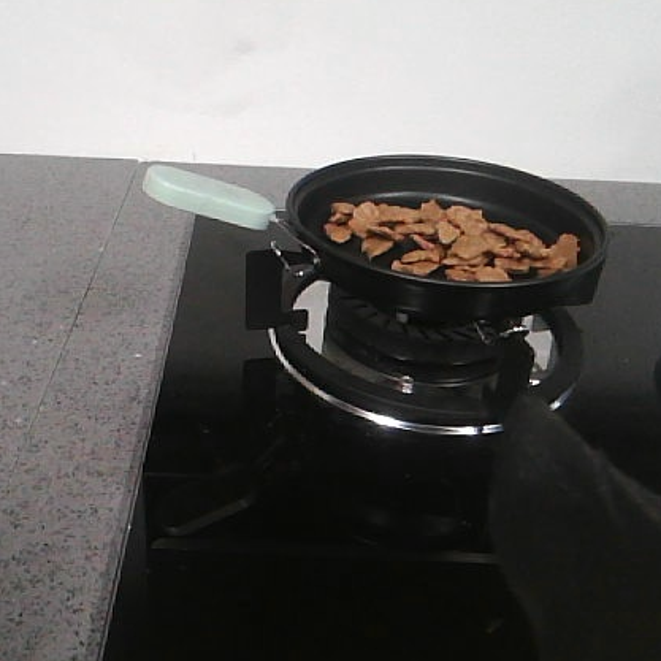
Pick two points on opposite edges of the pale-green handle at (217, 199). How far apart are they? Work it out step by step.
Physical size: about 6.3 cm
Opposite edges: (145, 179), (273, 216)
Size in pixels = sqrt((273 - 145)^2 + (216 - 179)^2) = 133 px
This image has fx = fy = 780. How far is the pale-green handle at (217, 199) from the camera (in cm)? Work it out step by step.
Depth = focal length * physical size / size in pixels = 780 * 6.3 / 133 = 36.9 cm
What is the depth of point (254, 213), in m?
0.367
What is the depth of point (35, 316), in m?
0.476
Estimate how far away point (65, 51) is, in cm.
64.7
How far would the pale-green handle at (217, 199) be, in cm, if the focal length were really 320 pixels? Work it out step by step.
Depth = focal length * physical size / size in pixels = 320 * 6.3 / 133 = 15.2 cm
